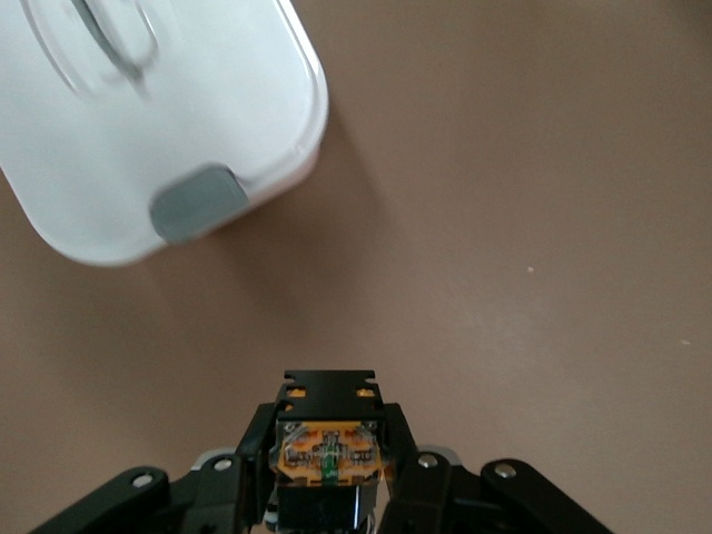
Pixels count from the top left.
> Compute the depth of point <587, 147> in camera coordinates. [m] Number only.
0.42
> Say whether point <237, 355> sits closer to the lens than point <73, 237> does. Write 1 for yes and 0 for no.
0
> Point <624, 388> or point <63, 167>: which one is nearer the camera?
point <63, 167>
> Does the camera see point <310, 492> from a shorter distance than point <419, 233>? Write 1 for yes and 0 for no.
1
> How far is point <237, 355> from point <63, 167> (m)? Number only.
0.23
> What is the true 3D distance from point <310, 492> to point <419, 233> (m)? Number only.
0.32
